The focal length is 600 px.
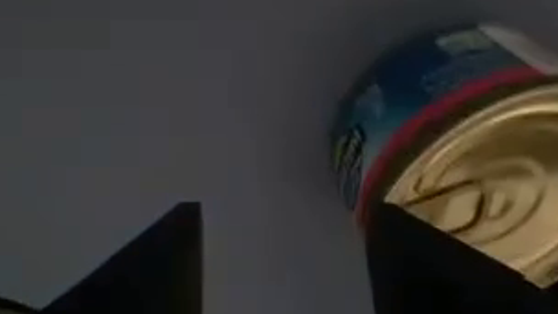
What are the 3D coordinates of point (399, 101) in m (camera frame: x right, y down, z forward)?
(0.032, -0.015, 0.162)

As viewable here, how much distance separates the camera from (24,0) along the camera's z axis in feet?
0.463

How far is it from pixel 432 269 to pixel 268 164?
11.5cm

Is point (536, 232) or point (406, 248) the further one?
point (536, 232)

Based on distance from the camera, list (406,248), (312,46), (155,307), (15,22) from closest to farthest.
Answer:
1. (155,307)
2. (406,248)
3. (15,22)
4. (312,46)

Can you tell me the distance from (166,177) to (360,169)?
0.061 m

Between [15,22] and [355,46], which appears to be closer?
[15,22]

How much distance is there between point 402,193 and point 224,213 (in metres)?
0.069

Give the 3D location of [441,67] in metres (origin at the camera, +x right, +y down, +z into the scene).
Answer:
(0.043, -0.024, 0.162)

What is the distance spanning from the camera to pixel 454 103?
0.152 meters

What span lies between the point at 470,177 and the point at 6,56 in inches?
4.91

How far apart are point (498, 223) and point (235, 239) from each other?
8.6 centimetres

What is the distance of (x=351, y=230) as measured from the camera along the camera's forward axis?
22.3cm

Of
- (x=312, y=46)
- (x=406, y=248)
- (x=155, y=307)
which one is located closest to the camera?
(x=155, y=307)

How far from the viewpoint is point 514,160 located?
0.159 meters

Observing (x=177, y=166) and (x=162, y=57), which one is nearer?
(x=162, y=57)

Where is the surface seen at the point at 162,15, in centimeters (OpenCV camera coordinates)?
(-3.1, -3.7, 15.3)

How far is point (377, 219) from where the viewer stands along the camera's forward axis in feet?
0.340

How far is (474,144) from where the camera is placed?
0.152 meters

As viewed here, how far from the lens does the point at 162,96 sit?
6.62 inches

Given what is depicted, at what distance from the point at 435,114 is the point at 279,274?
0.102 meters

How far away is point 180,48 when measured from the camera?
0.160m

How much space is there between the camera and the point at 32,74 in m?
0.154
